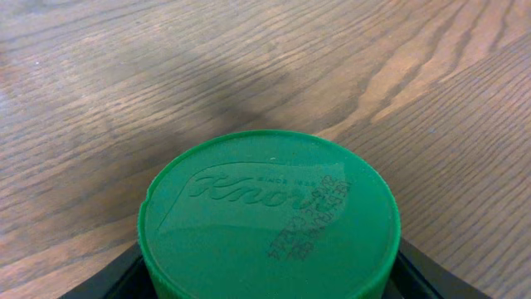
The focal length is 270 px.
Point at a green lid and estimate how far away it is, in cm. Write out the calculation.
Location: (270, 220)
Edge pixels: (139, 214), (398, 214)
Span in the image = 398 − 139 = 259 px
Actual span ≈ 6.7 cm
Depth = focal length × actual span / span in the image = 270 × 6.7 / 259 = 7.0 cm
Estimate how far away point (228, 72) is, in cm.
21.9
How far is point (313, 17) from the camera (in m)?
0.250
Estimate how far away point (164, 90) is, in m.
0.209
